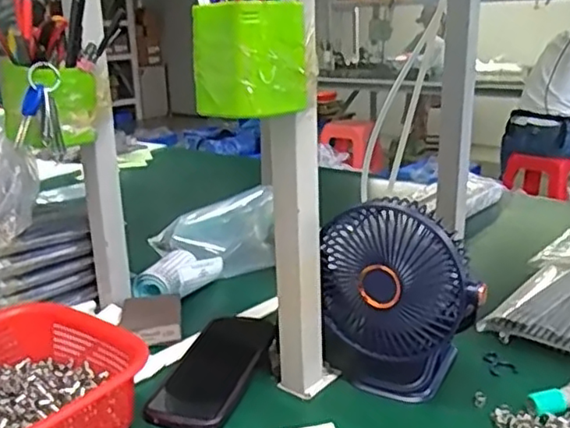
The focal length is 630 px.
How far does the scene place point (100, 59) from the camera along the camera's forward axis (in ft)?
2.276

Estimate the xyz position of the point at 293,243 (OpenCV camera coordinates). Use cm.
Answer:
(0.8, 2.7, 56.6)

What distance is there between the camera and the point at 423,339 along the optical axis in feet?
1.914

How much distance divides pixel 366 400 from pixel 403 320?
0.298 ft

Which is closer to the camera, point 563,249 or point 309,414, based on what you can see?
point 309,414

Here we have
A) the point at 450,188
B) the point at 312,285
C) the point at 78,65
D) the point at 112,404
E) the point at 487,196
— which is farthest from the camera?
the point at 487,196

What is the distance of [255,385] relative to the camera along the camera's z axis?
623 mm

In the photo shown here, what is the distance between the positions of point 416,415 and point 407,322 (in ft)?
0.285

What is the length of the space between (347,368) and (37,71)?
43.4cm

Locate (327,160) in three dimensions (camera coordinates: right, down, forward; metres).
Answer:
(0.143, -0.181, 2.131)

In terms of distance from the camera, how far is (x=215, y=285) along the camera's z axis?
903 mm

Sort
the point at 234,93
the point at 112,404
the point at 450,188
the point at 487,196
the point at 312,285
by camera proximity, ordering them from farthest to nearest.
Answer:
the point at 487,196, the point at 450,188, the point at 312,285, the point at 112,404, the point at 234,93

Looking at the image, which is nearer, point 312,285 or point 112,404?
point 112,404

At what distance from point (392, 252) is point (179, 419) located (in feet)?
0.815

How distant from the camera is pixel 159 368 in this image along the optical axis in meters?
0.665

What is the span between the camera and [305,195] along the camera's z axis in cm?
55.4

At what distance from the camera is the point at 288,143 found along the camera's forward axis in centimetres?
52.9

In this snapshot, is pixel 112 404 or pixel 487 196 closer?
pixel 112 404

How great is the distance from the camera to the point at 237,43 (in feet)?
1.472

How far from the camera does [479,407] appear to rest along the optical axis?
0.588m

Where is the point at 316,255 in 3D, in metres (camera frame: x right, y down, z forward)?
(0.030, 0.039, 0.583)

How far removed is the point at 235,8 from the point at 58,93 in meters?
0.284

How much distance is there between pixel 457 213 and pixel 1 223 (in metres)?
0.568
